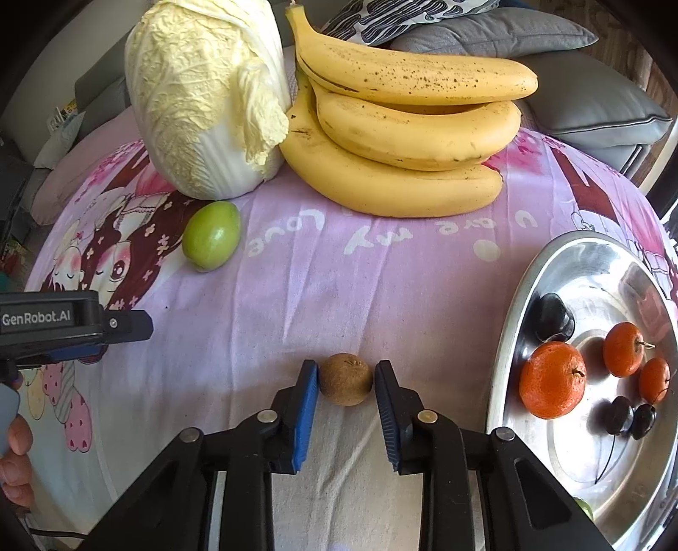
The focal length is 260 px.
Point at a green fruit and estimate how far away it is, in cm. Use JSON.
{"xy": [211, 240], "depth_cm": 14.3}
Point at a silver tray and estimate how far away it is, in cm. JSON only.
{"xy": [517, 322], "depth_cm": 9.9}
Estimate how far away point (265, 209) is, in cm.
17.6
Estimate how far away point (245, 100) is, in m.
0.09
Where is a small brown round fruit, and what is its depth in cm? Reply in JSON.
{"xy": [345, 379], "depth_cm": 11.0}
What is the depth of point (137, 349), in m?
0.14
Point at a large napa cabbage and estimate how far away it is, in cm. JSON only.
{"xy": [204, 98], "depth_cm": 8.9}
